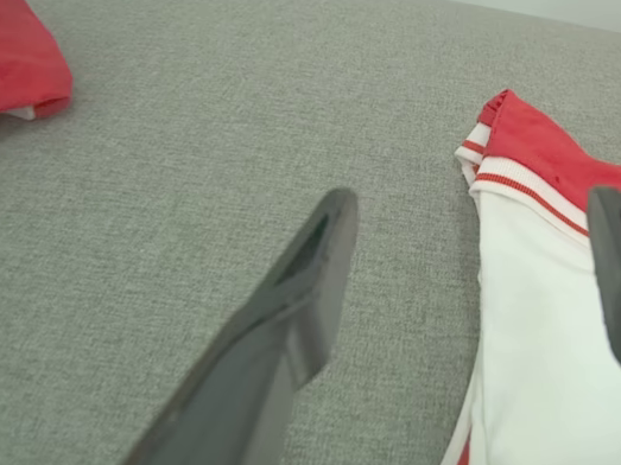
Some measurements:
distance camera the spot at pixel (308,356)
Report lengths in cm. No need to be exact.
It's roughly 9 centimeters from the lens.
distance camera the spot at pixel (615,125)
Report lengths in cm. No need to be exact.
It's roughly 27 centimeters from the lens.
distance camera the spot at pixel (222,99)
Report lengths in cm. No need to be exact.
It's roughly 28 centimeters from the lens.
